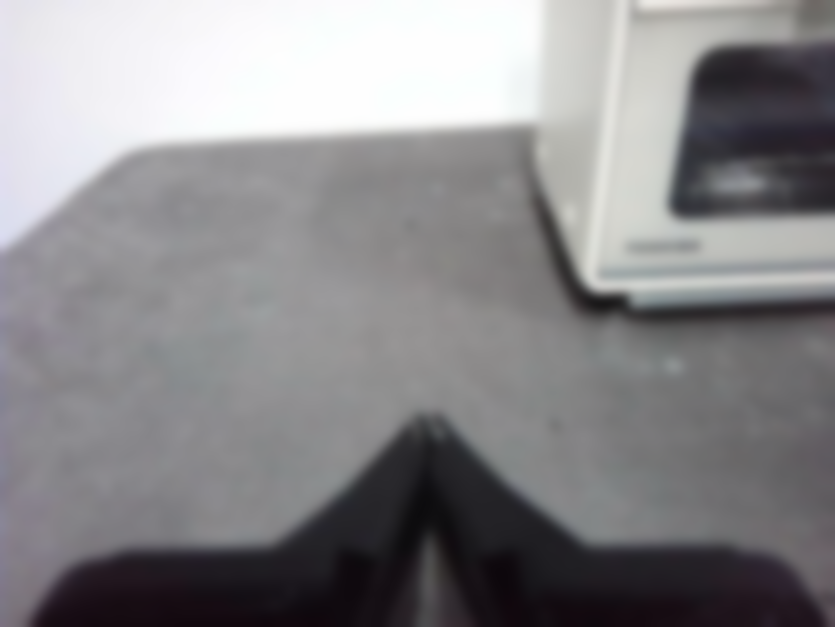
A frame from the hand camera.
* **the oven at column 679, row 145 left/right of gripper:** Right.
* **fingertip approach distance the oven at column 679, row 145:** 0.210 metres.
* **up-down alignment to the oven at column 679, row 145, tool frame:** Up: 0.045 metres.
